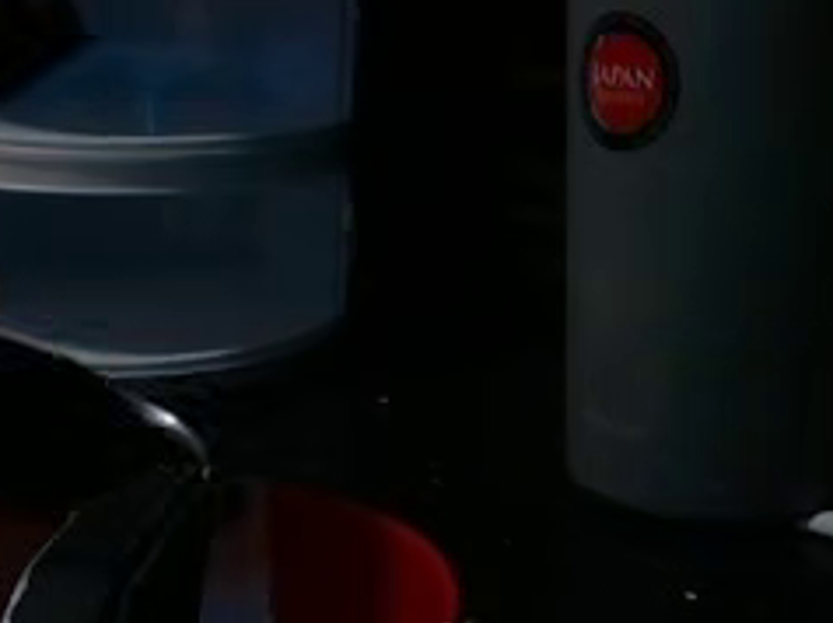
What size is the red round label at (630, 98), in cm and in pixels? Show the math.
Physical size ≈ 4.4 cm
Edges: (630, 15), (630, 145)
Apparent size = 145 - 15 = 130 px
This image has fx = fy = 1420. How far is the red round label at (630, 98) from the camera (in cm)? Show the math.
Distance = focal length × physical size / apparent size = 1420 × 4.4 / 130 = 48.1 cm
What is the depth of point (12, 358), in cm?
30.9
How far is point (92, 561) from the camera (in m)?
0.09
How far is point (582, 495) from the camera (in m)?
0.54
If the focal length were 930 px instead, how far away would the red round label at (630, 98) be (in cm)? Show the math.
Distance = focal length × physical size / apparent size = 930 × 4.4 / 130 = 31.5 cm
